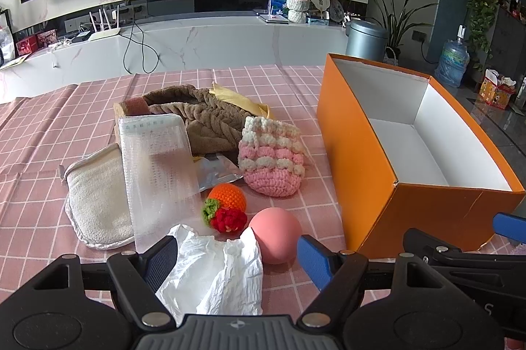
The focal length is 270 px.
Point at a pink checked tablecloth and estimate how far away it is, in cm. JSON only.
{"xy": [17, 158], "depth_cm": 38.0}
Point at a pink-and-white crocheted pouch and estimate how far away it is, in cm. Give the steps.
Pixel: (271, 162)
Opposite edges: (270, 196), (273, 119)
Span in the image = sqrt((273 - 270)^2 + (196 - 119)^2) = 77 px
Physical span: about 9.3 cm
Distance = focal length * physical span / span in the image = 270 * 9.3 / 77 = 32.6 cm
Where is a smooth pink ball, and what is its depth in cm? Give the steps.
Pixel: (275, 234)
Opposite edges: (267, 208), (289, 264)
Span in the image = sqrt((289 - 267)^2 + (264 - 208)^2) = 60 px
Physical span: about 5.8 cm
Distance = focal length * physical span / span in the image = 270 * 5.8 / 60 = 26.1 cm
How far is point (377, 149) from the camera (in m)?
0.22
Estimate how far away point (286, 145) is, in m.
0.33
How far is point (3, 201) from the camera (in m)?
0.30
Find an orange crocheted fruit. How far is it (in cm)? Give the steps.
Pixel: (227, 197)
Opposite edges: (210, 191), (246, 200)
Span in the image = sqrt((246 - 210)^2 + (200 - 191)^2) = 37 px
Physical span: about 3.9 cm
Distance = focal length * physical span / span in the image = 270 * 3.9 / 37 = 28.5 cm
